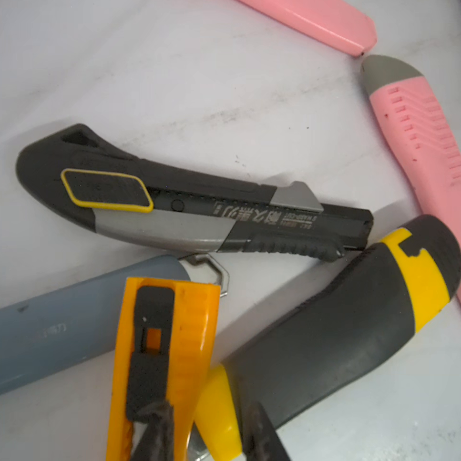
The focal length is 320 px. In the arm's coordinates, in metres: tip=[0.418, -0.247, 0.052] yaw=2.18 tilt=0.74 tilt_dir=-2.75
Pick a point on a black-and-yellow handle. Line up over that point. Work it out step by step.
Black-and-yellow handle: at (344, 332)
Where the gripper would land: (204, 411)
Offset right in the picture ≈ 0.058 m
Offset up in the picture ≈ 0.023 m
Picture right, in the arm's axes = (cos(yaw), sin(yaw)) = (cos(2.18), sin(2.18)) = (-0.572, 0.820)
Picture up, in the arm's axes = (-sin(yaw), cos(yaw)) = (-0.820, -0.572)
Move = offset right × picture right + offset up × picture up = 0.058 × (-0.572, 0.820) + 0.023 × (-0.820, -0.572) = (-0.052, 0.034) m
New position = tip + move = (0.418, -0.247) + (-0.052, 0.034) = (0.366, -0.213) m
Distance to move = √((-0.052)² + 0.034²) = 0.062 m
Already lined up (within 0.02 m)? 0.062 ≥ 0.02, so no
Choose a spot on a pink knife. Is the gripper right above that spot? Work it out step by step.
Pink knife: at (404, 103)
Where the gripper would land: (204, 411)
Offset right in the picture ≈ 0.107 m
Offset up in the picture ≈ 0.130 m
Picture right, in the arm's axes = (cos(yaw), sin(yaw)) = (cos(2.18), sin(2.18)) = (-0.572, 0.820)
Picture up, in the arm's axes = (-sin(yaw), cos(yaw)) = (-0.820, -0.572)
Move = offset right × picture right + offset up × picture up = 0.107 × (-0.572, 0.820) + 0.130 × (-0.820, -0.572) = (-0.168, 0.013) m
New position = tip + move = (0.418, -0.247) + (-0.168, 0.013) = (0.250, -0.234) m
Distance to move = √((-0.168)² + 0.013²) = 0.169 m
Lined up (within 0.02 m)? 0.169 ≥ 0.02, so no
